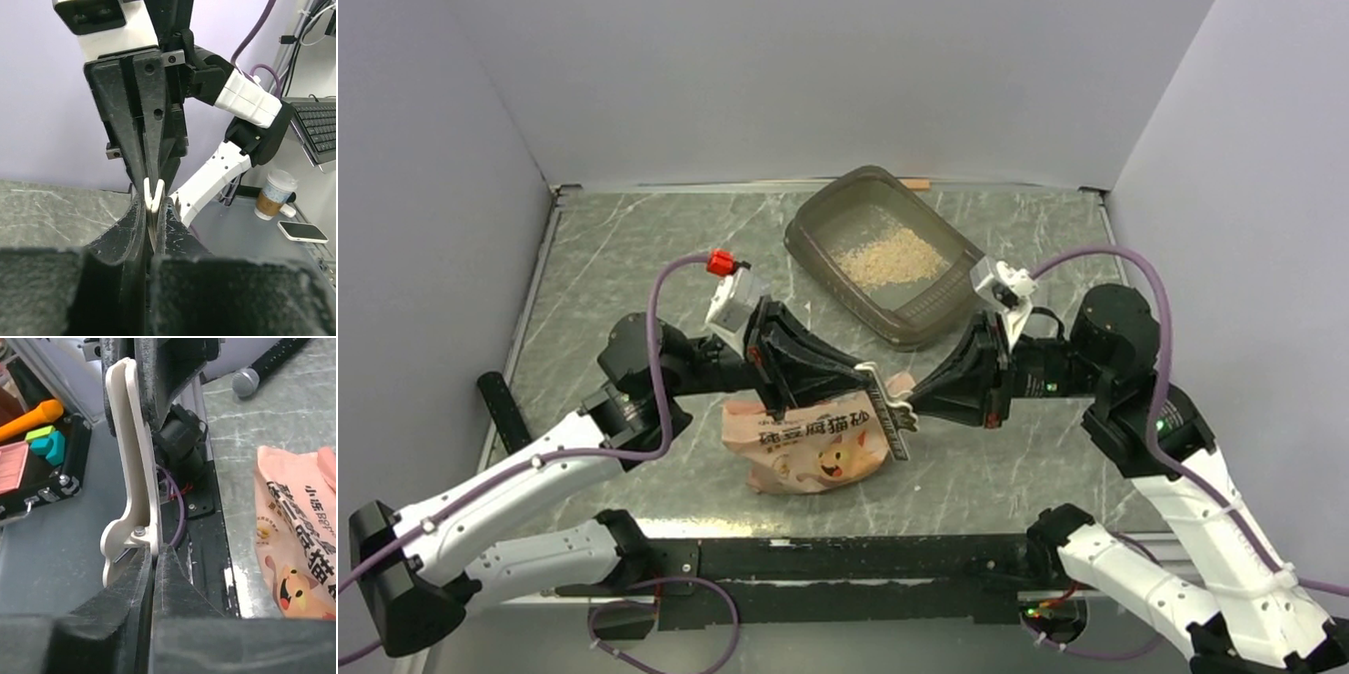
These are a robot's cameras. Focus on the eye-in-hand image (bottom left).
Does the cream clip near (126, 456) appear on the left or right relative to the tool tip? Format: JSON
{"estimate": "left"}
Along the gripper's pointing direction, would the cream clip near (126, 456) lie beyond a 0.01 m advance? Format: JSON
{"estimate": true}
